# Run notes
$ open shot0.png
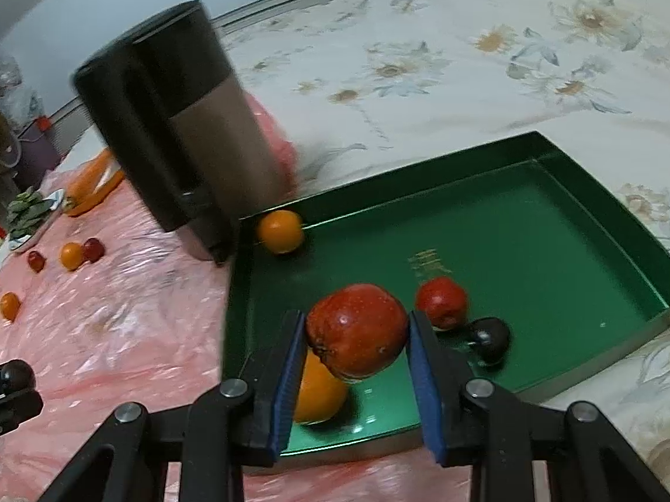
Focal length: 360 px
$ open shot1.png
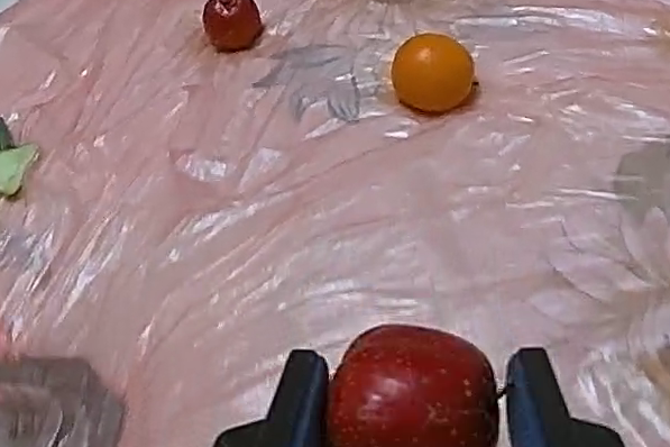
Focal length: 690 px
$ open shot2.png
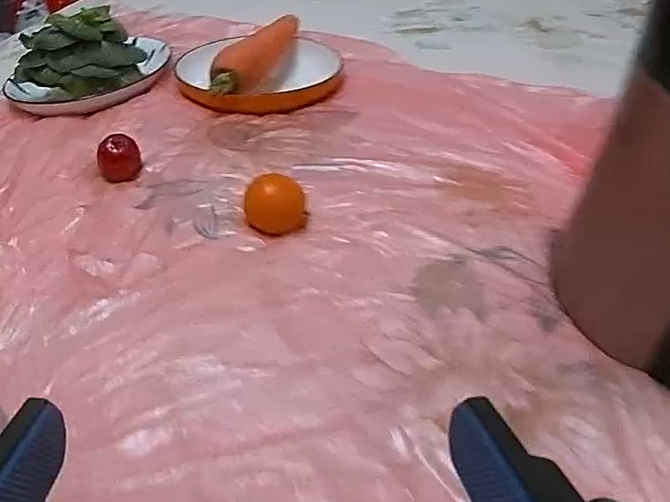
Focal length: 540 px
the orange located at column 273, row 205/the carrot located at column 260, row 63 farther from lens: the carrot
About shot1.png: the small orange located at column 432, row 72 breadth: 0.042 m
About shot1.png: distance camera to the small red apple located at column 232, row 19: 0.383 m
